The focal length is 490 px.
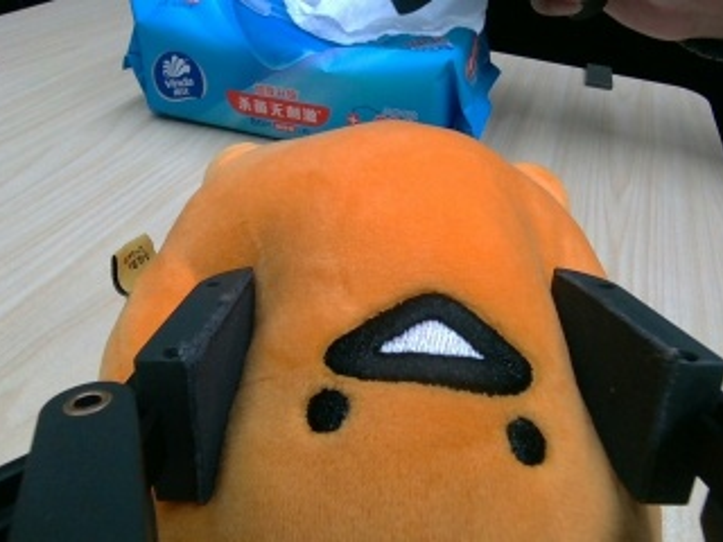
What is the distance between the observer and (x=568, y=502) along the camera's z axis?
7.0cm

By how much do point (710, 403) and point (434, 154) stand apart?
0.059 m

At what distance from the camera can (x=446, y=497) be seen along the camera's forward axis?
0.067 meters

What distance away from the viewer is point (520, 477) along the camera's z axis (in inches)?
2.73

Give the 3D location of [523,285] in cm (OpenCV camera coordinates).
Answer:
(2.8, 0.3, 8.4)

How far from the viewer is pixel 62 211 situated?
9.16 inches

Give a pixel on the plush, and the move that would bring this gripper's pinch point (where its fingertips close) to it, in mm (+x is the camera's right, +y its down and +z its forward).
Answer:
(389,202), offset (-5, -19, -27)

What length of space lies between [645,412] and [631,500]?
0.053 feet

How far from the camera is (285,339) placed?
81 mm

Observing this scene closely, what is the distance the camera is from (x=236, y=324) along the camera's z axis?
0.262 ft

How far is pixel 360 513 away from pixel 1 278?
20.0 cm

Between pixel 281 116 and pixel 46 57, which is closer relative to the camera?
pixel 281 116

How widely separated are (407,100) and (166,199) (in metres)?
0.132

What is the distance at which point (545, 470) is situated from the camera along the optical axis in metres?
0.071

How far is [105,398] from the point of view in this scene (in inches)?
2.48

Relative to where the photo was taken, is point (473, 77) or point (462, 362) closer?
point (462, 362)

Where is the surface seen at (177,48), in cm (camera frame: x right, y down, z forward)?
(-10.1, -12.2, 26.6)

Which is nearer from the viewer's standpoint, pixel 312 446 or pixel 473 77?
pixel 312 446
